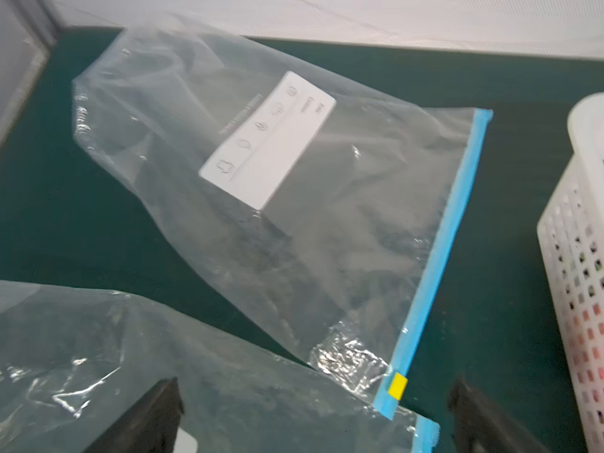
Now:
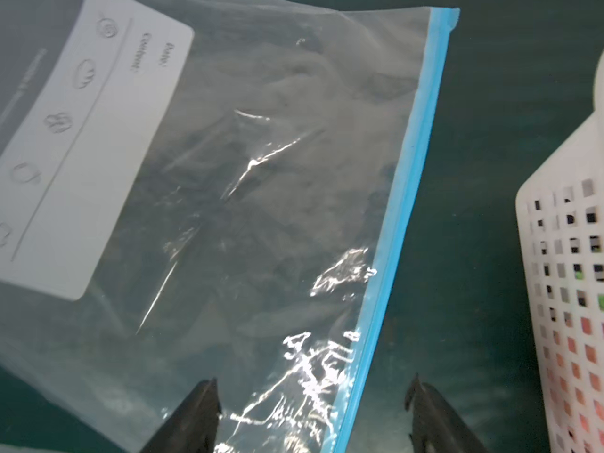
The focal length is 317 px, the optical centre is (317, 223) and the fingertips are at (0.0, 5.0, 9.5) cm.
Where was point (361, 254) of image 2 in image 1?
[428, 233]
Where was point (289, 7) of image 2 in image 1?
[388, 101]
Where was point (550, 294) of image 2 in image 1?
[566, 277]
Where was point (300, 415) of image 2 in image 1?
[377, 334]
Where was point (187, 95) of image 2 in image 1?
[327, 130]
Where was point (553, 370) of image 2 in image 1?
[574, 338]
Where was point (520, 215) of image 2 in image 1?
[540, 238]
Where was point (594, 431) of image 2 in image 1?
out of view
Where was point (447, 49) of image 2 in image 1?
[486, 131]
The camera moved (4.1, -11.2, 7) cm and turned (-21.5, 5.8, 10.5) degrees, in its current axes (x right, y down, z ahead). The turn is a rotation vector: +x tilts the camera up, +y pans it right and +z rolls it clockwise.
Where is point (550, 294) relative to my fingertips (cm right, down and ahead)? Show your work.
Same point in image 1: (566, 277)
Lens distortion: small
With the camera's turn undone = (566, 277) rotated by (21.5, -5.8, -10.5) degrees = (519, 115)
Parallax in y = 115 - 294 = -179 px
Pixels from centre = 115 - 223 = -108 px
Depth = (focal length · move down - pixels from centre · move ahead) / parallax = (317 · (-11.2) - (-108) · 7) / (-179) = (-3550.4 - (-756)) / (-179) = -2794.4 / (-179) = 15.6 cm
Right of the camera ≈ 11.5 cm
Down from the camera ≈ 3.3 cm
From the fingertips = (right, down, depth) - fingertips = (11.5, 3.3, 15.6) - (0.0, 5.0, 9.5) = (11.5, -1.7, 6.1) cm
Between the fingers? no
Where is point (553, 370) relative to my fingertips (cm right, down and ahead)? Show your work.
Same point in image 1: (574, 338)
Lens distortion: small
With the camera's turn undone = (574, 338) rotated by (21.5, -5.8, -10.5) degrees = (522, 171)
Parallax in y = 171 - 370 = -199 px
Pixels from centre = 171 - 223 = -52 px
Depth = (focal length · move down - pixels from centre · move ahead) / parallax = (317 · (-11.2) - (-52) · 7) / (-199) = (-3550.4 - (-364)) / (-199) = -3186.4 / (-199) = 16.0 cm
Right of the camera ≈ 12.0 cm
Down from the camera ≈ 7.0 cm
From the fingertips = (right, down, depth) - fingertips = (12.0, 7.0, 16.0) - (0.0, 5.0, 9.5) = (12.0, 2.0, 6.5) cm
Between the fingers? no
